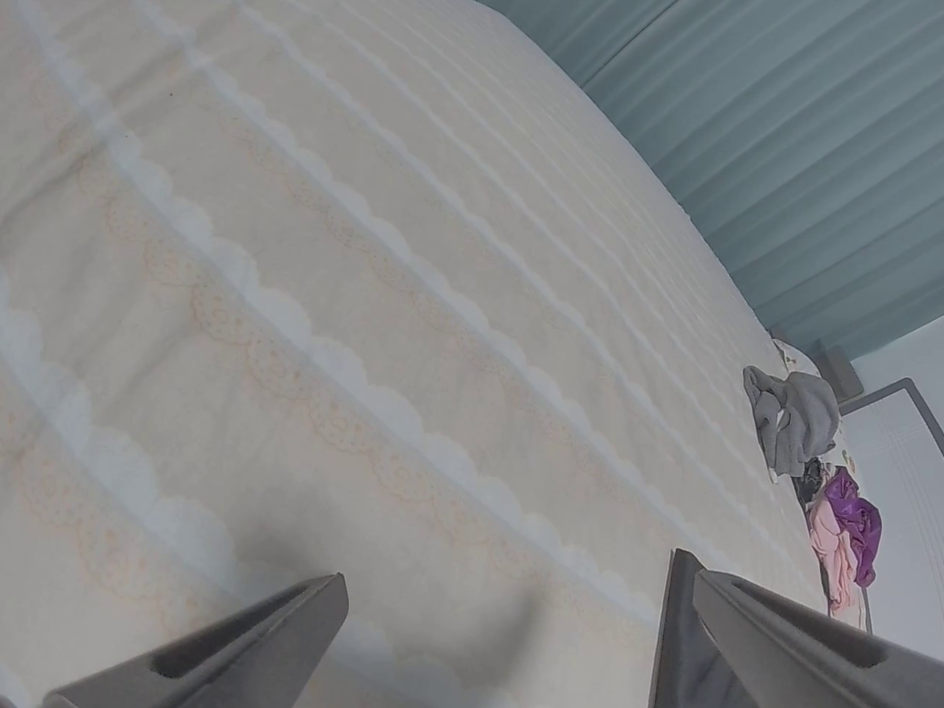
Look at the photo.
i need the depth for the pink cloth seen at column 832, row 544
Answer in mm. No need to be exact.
552
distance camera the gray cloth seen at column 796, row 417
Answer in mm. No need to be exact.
506
